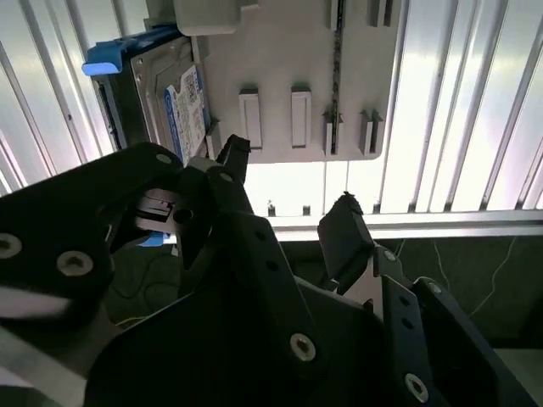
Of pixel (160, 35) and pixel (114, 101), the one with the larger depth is pixel (160, 35).
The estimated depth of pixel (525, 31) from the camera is 28.3 cm.
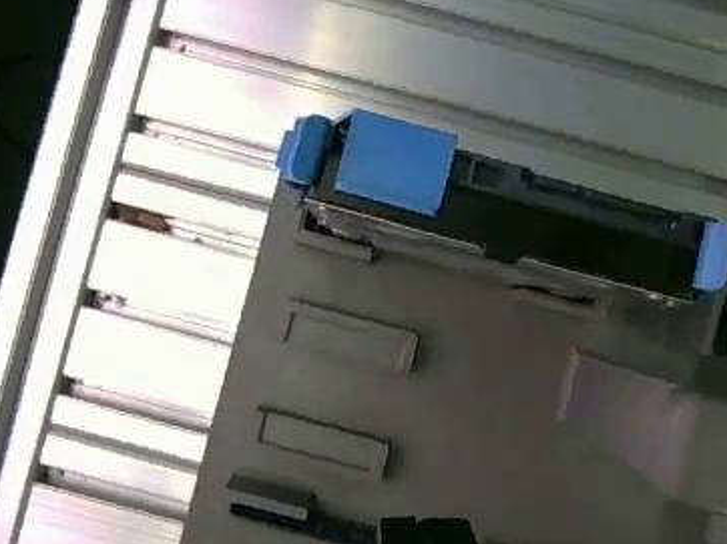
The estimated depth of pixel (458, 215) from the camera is 19.5 cm.
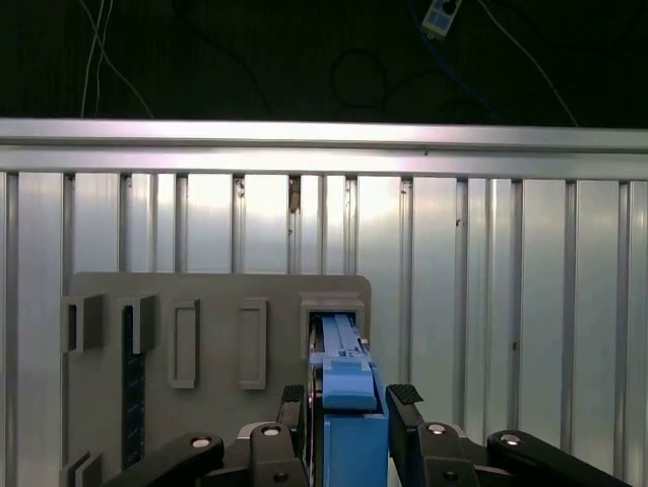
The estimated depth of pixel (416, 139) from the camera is 28.6 cm.
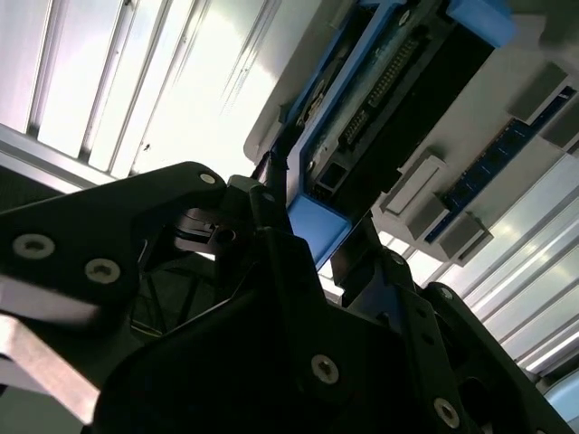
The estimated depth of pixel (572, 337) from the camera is 37.3 cm.
